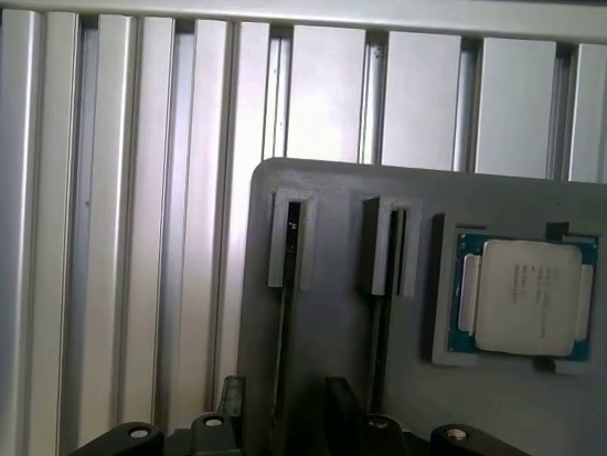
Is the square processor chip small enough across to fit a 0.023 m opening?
no

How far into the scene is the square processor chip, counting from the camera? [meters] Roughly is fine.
around 0.16 m

